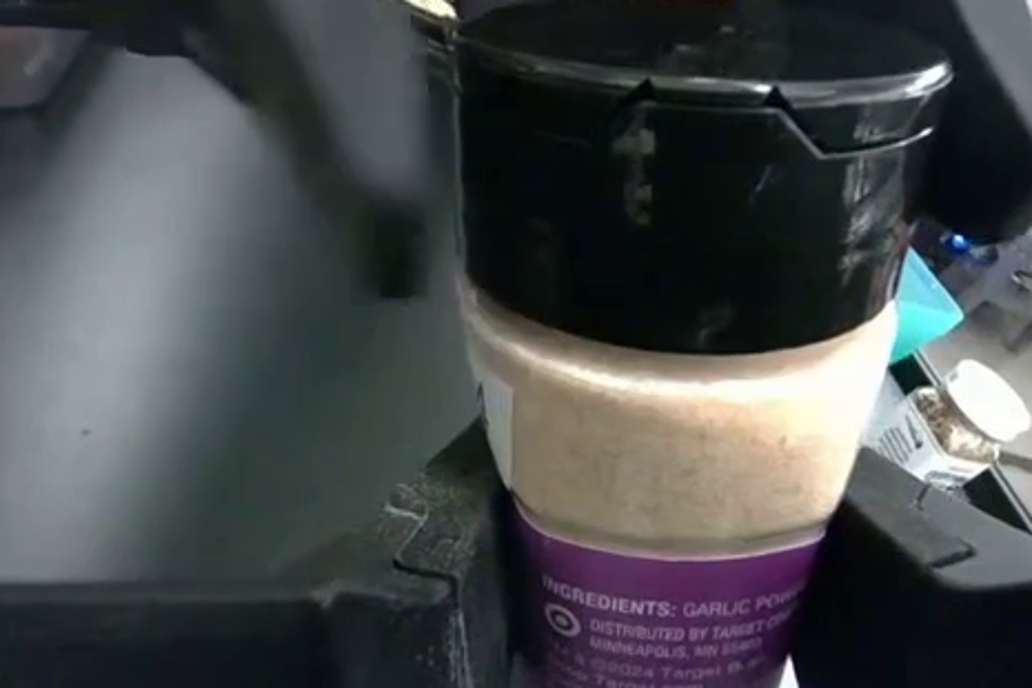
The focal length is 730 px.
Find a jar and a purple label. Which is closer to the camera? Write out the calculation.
Jar: pixel (950, 427), depth ≈ 36.9 cm
Purple label: pixel (660, 633), depth ≈ 7.3 cm
Comparison: 7.3 < 36.9
Closer to the camera: purple label
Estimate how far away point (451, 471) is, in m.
0.079
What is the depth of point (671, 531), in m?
0.067
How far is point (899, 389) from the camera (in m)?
0.576
